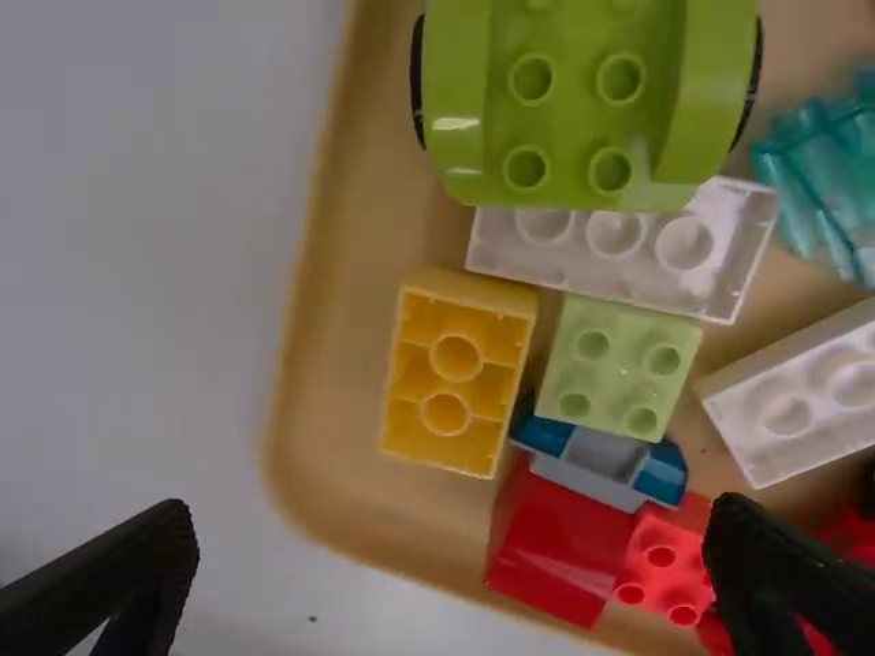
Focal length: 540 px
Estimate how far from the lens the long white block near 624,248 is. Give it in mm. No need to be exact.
130
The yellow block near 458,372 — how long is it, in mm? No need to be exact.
53
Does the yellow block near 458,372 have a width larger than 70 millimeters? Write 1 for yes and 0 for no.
0
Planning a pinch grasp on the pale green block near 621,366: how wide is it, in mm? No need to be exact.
35
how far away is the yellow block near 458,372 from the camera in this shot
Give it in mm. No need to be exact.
139
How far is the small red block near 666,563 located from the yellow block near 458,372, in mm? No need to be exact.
85
